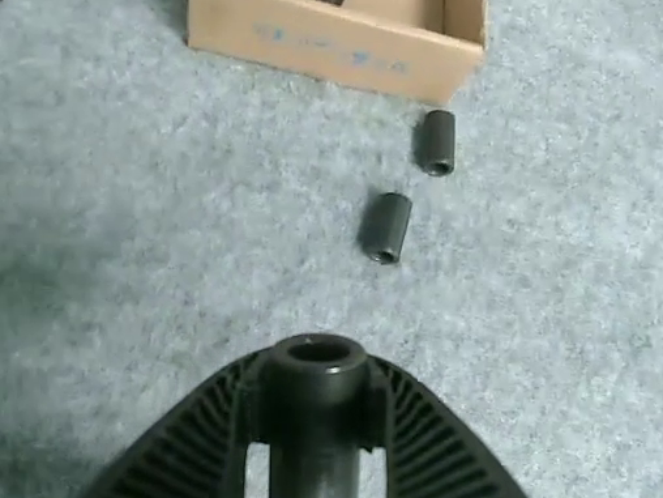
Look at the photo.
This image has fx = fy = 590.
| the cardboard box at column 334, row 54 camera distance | 31.4cm. |
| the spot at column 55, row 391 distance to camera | 24.7cm. |
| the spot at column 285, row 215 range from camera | 30.0cm. |
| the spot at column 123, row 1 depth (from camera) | 32.3cm. |
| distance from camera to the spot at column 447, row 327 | 29.9cm. |
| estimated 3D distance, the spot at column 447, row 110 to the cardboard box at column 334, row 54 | 7.0cm. |
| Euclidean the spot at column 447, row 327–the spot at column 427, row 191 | 7.7cm. |
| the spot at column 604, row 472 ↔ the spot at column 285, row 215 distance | 20.6cm. |
